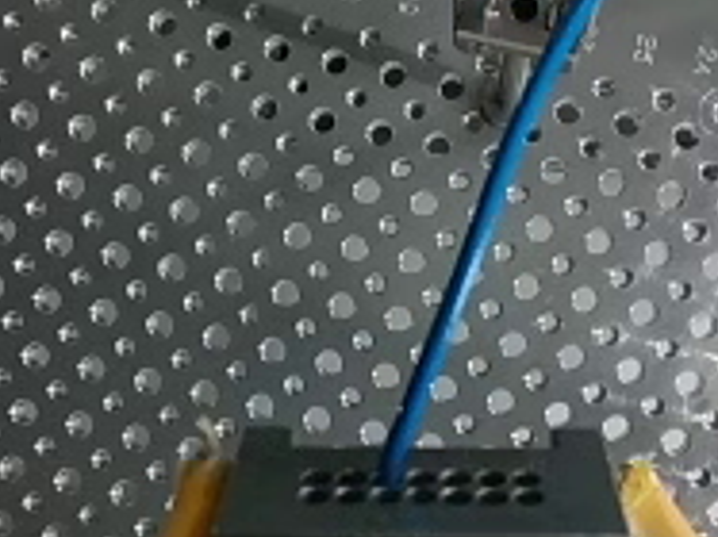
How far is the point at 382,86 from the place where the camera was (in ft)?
1.29

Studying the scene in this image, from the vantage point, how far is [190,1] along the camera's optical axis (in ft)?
1.31

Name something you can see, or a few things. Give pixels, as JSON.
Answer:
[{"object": "blue cable", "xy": [489, 209]}, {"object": "connector", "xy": [420, 512]}]

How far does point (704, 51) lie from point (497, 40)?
0.14m

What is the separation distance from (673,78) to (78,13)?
20.1 centimetres

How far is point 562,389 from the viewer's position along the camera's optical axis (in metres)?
0.39

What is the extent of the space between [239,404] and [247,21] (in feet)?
0.43

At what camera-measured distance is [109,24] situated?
40.2 cm

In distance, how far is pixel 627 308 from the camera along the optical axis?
1.260 ft

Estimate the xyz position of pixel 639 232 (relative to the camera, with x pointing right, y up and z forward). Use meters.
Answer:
(0.094, 0.012, 0.384)

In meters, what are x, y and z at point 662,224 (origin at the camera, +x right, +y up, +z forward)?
(0.101, 0.015, 0.384)

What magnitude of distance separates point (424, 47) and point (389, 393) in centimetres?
11.7

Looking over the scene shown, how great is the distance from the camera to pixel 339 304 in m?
0.39

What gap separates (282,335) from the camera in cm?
39.5

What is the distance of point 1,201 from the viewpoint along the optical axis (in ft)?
1.33
